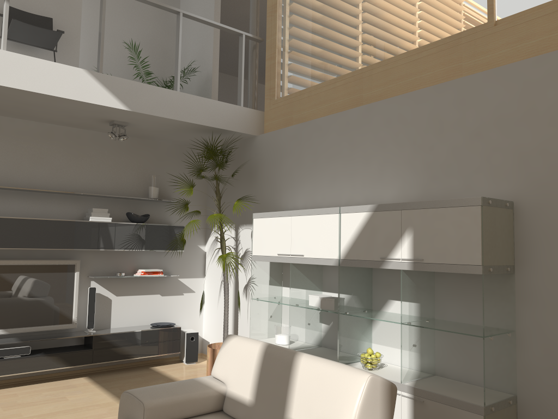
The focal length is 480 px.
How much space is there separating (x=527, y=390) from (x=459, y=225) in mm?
1133

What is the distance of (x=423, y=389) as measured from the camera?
10.5ft

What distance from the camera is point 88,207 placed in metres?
5.43

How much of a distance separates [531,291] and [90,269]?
439 cm

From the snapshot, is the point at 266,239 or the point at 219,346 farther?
the point at 219,346

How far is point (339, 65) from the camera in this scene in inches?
187

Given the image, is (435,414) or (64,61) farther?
(64,61)

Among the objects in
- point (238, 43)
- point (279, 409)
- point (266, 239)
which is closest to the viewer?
point (279, 409)

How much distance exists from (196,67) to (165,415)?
5.36 meters

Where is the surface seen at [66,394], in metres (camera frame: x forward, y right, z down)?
(4.56, -2.00, 1.74)

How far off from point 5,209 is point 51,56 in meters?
1.73

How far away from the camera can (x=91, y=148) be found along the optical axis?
5.49 metres

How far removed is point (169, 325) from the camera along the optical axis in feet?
19.0

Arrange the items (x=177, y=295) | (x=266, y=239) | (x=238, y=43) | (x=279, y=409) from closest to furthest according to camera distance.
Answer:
1. (x=279, y=409)
2. (x=266, y=239)
3. (x=177, y=295)
4. (x=238, y=43)

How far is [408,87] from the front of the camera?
4070 mm

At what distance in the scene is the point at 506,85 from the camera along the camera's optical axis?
3.30m

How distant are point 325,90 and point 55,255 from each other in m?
3.34

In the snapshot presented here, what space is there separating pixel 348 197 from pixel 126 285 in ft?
9.53

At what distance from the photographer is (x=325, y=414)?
228 cm

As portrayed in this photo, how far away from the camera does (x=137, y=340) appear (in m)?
5.40

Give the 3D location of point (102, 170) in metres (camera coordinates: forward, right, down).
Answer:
(5.55, -2.03, -0.45)

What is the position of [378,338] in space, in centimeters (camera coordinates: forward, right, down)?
(402, 83, 107)
